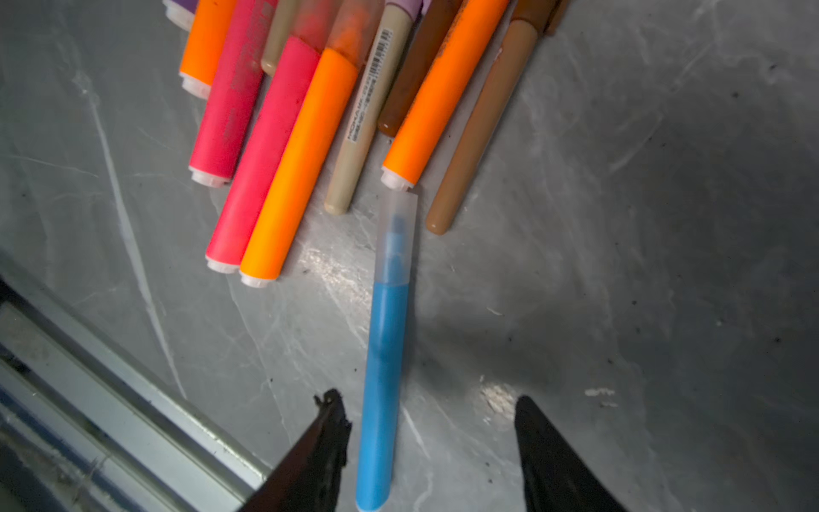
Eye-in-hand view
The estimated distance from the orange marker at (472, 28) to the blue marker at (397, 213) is 70 millimeters.
